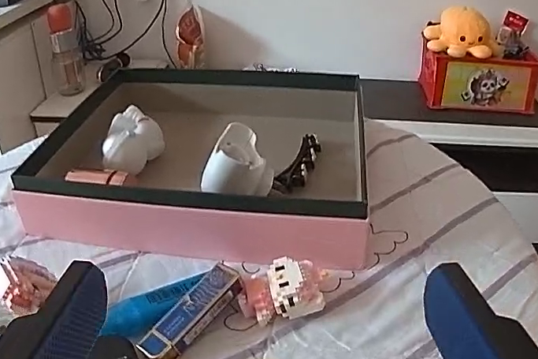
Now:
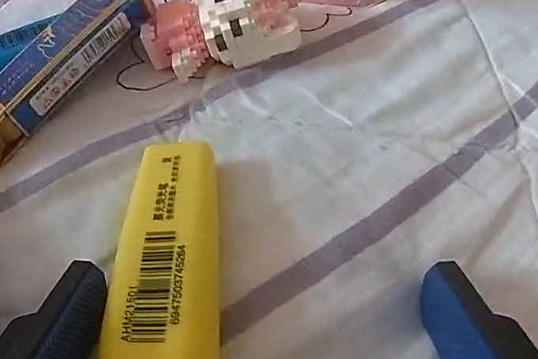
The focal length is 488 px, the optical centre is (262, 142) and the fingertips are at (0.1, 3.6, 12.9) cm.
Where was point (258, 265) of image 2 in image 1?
out of view
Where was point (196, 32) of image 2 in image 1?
[269, 301]
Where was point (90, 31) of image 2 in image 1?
[214, 302]
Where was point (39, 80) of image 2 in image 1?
[188, 329]
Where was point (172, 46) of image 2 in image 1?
[256, 308]
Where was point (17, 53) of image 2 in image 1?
[169, 309]
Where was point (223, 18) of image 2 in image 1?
[284, 297]
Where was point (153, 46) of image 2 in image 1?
[245, 306]
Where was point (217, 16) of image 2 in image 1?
[281, 295]
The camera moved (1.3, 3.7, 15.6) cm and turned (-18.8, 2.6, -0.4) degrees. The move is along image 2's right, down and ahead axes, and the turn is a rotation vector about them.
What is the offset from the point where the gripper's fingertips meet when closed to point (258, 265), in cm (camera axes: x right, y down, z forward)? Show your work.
Same point in image 1: out of view, so can't triangulate
Depth ≈ 11.8 cm
Right of the camera = (x − centre x) × depth / focal length = (258 − 262) × 11.8 / 488 = -0.1 cm
Down from the camera = (y − centre y) × depth / focal length = (265 − 142) × 11.8 / 488 = 3.0 cm
From the fingertips = (right, down, depth) − fingertips = (-0.1, 3.0, 11.8) − (0.1, 3.6, 12.9) = (-0.2, -0.6, -1.1) cm
Between the fingers? yes
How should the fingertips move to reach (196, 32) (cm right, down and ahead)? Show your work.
Same point in image 1: (269, 301)
Lens distortion: too large to triangulate
Depth ≈ 16.5 cm
Right of the camera = (x − centre x) × depth / focal length = (196 − 262) × 16.5 / 488 = -2.2 cm
Down from the camera = (y − centre y) × depth / focal length = (32 − 142) × 16.5 / 488 = -3.7 cm
From the fingertips = (right, down, depth) − fingertips = (-2.2, -3.7, 16.5) − (0.1, 3.6, 12.9) = (-2.3, -7.3, 3.6) cm
Between the fingers? no
